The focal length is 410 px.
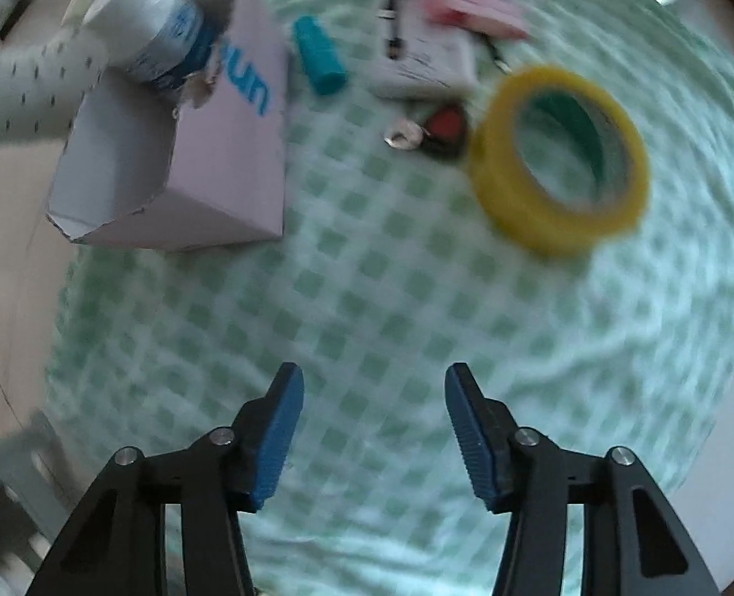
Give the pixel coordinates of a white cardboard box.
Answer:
(225, 148)

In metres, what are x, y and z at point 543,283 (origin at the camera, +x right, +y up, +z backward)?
(0.126, 0.010, -0.245)

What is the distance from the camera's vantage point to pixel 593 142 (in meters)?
0.216

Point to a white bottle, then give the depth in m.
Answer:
(153, 30), 0.154 m

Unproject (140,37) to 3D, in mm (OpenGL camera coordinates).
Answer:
(-141, 160, -153)

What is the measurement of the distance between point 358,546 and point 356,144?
1.100 ft

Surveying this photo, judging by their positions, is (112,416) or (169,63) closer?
(169,63)

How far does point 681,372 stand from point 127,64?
0.479m

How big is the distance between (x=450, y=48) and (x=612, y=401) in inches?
11.85

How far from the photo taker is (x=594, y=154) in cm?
22.0

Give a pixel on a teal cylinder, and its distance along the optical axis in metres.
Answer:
[319, 54], 0.236 metres

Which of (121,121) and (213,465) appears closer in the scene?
(213,465)

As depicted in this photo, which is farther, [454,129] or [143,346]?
[143,346]

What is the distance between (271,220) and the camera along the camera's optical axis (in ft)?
0.834

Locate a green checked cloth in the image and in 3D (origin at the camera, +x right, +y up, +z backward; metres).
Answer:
(380, 303), at (0.010, -0.004, -0.270)

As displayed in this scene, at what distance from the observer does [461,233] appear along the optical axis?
10.03 inches

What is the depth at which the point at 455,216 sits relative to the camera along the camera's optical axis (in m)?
0.255

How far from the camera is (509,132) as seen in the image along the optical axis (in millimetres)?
205

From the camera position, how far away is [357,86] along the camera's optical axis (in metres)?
0.260

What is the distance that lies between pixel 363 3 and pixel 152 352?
36.7cm

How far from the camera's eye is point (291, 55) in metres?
0.262

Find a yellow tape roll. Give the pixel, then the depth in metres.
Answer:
(560, 159), 0.234 metres
